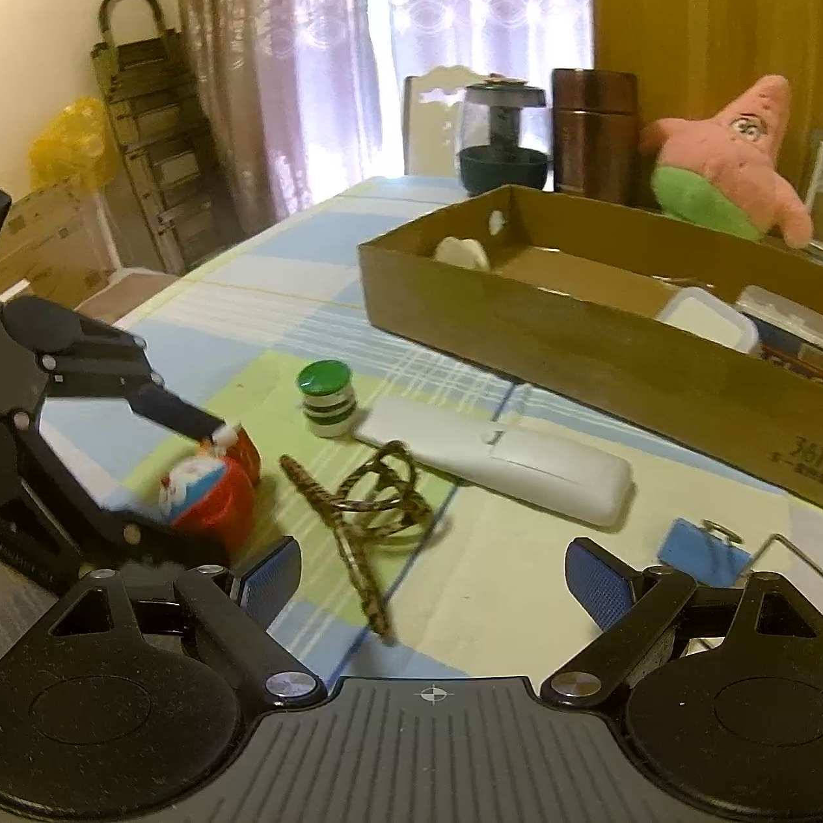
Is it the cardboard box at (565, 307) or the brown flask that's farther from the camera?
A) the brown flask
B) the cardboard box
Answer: A
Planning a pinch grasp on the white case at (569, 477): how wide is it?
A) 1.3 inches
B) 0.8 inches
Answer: A
